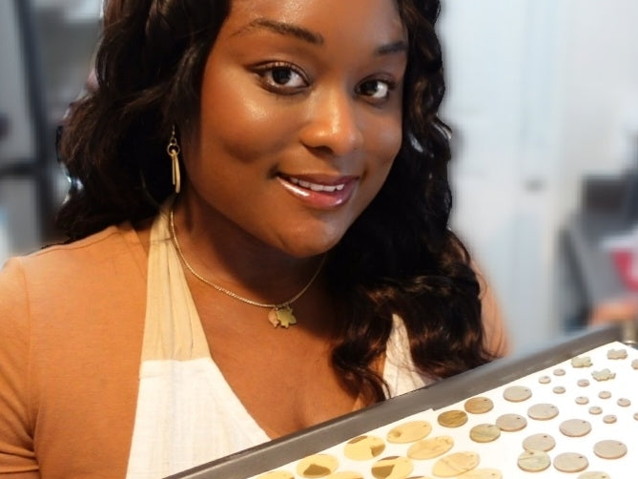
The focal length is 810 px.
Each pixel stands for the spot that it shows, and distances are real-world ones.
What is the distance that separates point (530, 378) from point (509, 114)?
4.20ft

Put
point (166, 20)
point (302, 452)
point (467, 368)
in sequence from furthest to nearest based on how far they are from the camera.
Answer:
point (467, 368)
point (166, 20)
point (302, 452)

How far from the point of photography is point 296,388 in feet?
2.32

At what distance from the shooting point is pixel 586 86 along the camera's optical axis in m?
1.71

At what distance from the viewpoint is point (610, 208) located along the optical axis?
1.75 meters

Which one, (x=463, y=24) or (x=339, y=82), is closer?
(x=339, y=82)

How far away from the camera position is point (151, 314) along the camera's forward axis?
26.3 inches

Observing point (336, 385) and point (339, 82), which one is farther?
point (336, 385)

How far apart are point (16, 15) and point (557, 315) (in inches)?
54.8

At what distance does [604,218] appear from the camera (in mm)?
1744

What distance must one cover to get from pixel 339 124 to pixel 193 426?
0.26 m

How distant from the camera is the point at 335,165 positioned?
60 cm

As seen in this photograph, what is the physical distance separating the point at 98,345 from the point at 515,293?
139cm

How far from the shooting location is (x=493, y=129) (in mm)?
1780

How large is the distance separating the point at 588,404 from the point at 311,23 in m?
0.32

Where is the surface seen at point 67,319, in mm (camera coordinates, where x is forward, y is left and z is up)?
(646, 199, -63)

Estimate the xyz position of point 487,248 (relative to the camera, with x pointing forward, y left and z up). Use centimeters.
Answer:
(186, -39, -2)

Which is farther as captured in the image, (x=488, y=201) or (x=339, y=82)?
(x=488, y=201)

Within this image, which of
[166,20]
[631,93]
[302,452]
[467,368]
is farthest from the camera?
[631,93]

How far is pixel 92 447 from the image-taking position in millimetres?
630

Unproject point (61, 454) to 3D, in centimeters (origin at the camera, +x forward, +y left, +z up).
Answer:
(63, 20, -17)

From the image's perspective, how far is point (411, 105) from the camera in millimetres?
733

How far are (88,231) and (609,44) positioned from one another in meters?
1.30
